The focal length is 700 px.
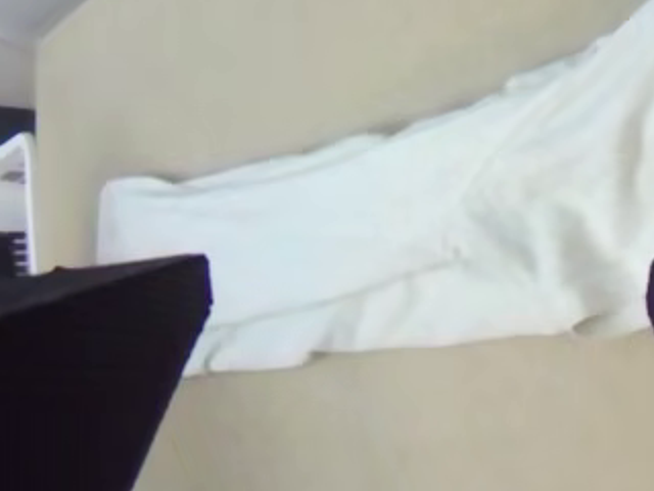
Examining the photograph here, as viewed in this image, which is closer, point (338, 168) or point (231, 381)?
point (338, 168)

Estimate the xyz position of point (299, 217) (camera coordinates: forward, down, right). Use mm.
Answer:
(508, -20, -20)

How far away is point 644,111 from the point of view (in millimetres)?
309

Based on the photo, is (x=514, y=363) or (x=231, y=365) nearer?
(x=514, y=363)

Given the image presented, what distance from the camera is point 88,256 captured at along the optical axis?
777 mm

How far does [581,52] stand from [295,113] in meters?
0.23

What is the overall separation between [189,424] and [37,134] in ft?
1.57

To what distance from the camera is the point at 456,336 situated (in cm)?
41.3

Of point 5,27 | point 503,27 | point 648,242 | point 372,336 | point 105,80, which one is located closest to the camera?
point 648,242

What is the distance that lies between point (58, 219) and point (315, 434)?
491mm

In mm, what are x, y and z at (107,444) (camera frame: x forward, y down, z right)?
(83, 26, -28)

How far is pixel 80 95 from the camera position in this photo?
0.79 m

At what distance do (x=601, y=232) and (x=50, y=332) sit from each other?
1.045ft

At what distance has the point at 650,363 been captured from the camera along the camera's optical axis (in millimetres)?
326

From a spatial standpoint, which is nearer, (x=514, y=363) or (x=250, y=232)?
(x=514, y=363)

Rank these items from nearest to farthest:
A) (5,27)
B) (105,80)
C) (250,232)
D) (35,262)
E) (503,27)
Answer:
(503,27) < (250,232) < (105,80) < (35,262) < (5,27)

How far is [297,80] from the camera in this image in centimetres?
50.5

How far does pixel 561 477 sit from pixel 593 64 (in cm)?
22.9

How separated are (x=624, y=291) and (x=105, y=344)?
12.10 inches

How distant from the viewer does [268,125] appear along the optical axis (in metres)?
0.53

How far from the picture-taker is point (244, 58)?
55.2cm

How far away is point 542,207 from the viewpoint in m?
0.37

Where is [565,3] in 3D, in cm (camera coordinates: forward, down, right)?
(34.8, -12.9, 12.8)
